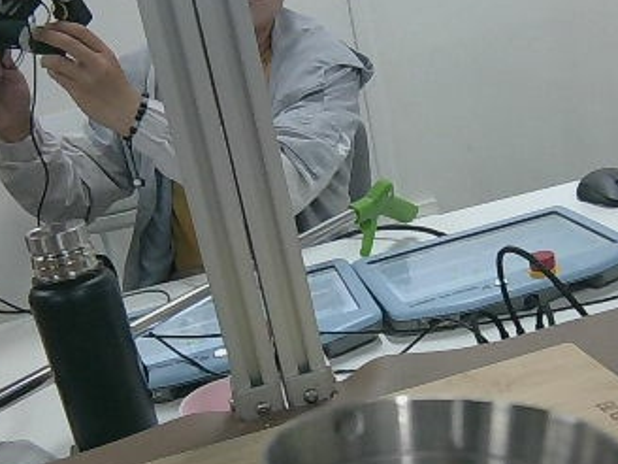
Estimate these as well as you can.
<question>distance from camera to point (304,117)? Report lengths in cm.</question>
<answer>About 133.3 centimeters.</answer>
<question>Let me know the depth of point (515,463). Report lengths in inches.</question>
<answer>About 6.5 inches.</answer>
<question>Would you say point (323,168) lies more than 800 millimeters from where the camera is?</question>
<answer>Yes.</answer>
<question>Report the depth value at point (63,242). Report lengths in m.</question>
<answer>About 0.703 meters.</answer>
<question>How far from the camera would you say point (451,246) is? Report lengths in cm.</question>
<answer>About 111.7 centimeters.</answer>
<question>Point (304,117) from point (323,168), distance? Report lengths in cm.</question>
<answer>About 9.5 centimeters.</answer>
